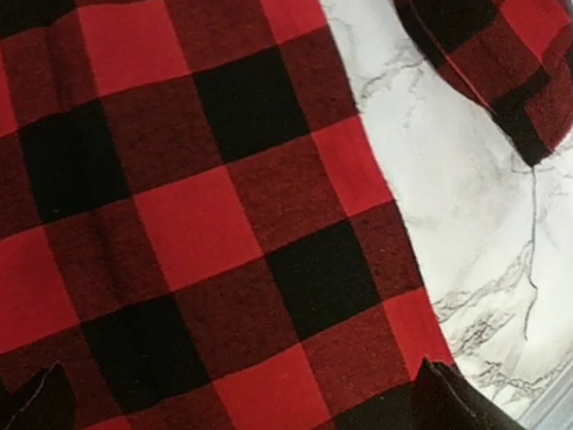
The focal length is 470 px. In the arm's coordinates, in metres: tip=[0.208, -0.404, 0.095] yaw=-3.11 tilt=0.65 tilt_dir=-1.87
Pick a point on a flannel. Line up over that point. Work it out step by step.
Flannel: pixel (81, 152)
Going straight down, the gripper lands at: (195, 331)
Offset right in the image ≈ -0.043 m
Offset up in the image ≈ 0.067 m
Image right, in the arm's axes = (cos(yaw), sin(yaw)) = (cos(-3.11), sin(-3.11)) = (-1.000, -0.032)
Image up, in the arm's axes = (-sin(yaw), cos(yaw)) = (0.032, -1.000)
Move = offset right · image right + offset up · image up = -0.043 · (-1.000, -0.032) + 0.067 · (0.032, -1.000) = (0.045, -0.066) m
Target = tip + move = (0.208, -0.404) + (0.045, -0.066) = (0.253, -0.470) m
Distance to move = √(0.045² + (-0.066)²) = 0.080 m
Lined up before moving (within 0.02 m)? 0.080 ≥ 0.02, so no
